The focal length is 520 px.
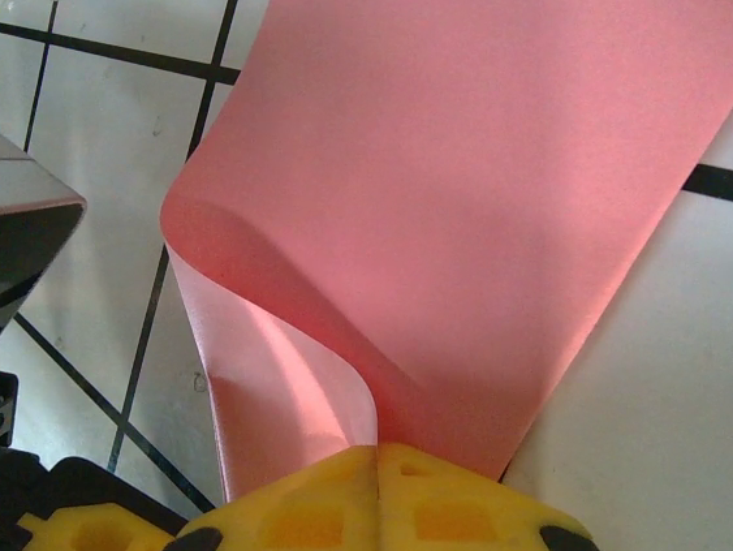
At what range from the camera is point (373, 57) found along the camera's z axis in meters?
0.102

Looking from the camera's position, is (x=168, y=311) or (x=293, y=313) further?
(x=168, y=311)

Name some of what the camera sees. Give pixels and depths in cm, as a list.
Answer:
- sheet [471,189]: 8.8 cm

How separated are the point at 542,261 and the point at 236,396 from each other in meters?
0.072

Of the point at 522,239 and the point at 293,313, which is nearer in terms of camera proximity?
the point at 522,239

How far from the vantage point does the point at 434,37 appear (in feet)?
0.309

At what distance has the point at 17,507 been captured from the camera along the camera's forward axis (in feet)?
0.300

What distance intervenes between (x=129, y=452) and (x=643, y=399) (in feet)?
0.434

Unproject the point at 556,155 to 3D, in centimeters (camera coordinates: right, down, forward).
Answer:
(3.0, -1.9, 8.0)

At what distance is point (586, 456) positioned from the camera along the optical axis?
0.248ft

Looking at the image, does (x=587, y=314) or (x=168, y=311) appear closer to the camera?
(x=587, y=314)

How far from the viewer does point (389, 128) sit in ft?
0.323

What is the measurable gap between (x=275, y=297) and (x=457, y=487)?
0.184ft

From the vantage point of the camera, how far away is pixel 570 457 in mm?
77

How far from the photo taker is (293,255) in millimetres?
109

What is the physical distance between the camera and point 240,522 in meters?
0.065

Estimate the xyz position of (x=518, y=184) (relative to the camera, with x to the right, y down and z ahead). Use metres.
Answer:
(0.025, -0.015, 0.084)

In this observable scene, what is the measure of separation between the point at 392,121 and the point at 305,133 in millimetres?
22
